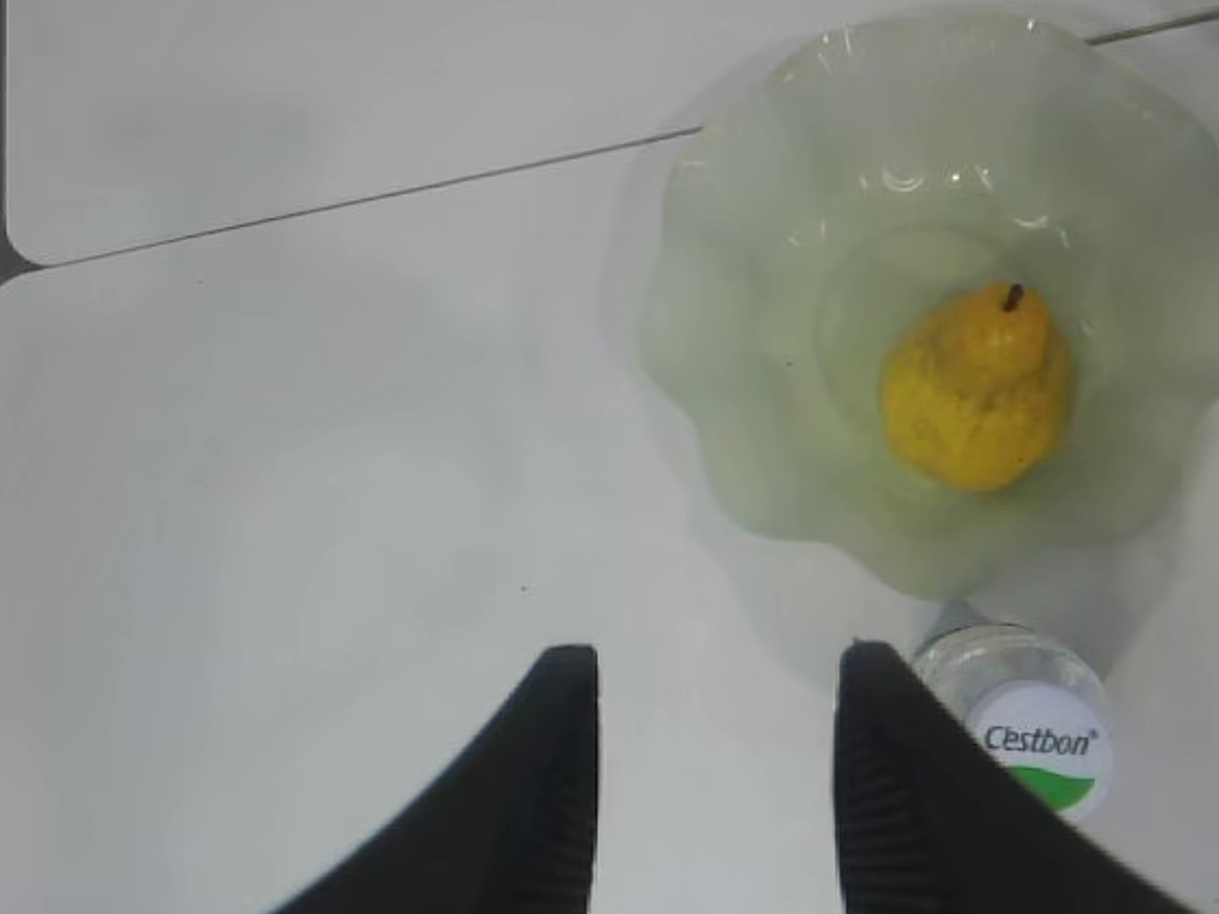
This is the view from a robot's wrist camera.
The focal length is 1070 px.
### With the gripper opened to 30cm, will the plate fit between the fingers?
yes

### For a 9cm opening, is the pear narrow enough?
yes

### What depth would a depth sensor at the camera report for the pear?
36.4cm

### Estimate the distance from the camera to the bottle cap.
23.8cm

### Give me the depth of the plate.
43.4cm

